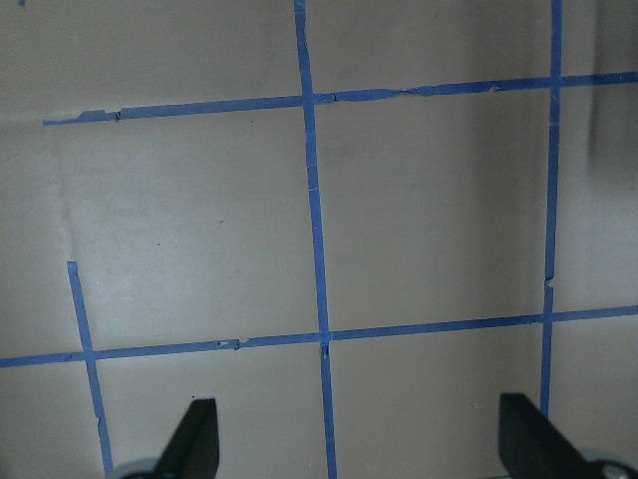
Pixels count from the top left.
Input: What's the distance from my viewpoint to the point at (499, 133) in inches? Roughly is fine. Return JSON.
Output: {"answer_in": 18}
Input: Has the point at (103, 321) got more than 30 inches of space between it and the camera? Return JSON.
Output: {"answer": false}
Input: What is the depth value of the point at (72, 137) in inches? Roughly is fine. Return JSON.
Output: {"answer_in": 17}
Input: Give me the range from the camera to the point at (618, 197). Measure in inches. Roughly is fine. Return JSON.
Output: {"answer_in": 18}
